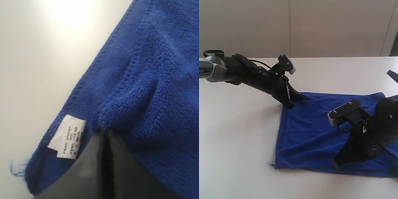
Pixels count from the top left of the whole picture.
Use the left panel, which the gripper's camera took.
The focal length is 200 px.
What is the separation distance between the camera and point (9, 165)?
145 mm

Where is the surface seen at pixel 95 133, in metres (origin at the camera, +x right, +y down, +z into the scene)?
(-0.002, 0.018, 0.109)

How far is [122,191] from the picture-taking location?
63 millimetres

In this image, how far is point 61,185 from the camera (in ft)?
0.22

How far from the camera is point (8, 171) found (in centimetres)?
14.4

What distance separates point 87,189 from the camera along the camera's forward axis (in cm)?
6.5

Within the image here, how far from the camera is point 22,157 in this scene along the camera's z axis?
147 mm

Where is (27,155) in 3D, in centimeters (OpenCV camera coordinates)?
(-5.1, 3.9, 14.7)

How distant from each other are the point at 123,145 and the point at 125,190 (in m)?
0.03

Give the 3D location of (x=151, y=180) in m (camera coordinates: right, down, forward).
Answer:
(0.017, 0.027, 0.070)

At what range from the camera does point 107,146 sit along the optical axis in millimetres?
102

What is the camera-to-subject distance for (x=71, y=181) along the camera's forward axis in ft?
0.23

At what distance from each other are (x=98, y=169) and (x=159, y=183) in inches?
0.87

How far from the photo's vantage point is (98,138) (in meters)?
0.10

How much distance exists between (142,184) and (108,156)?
0.117 feet
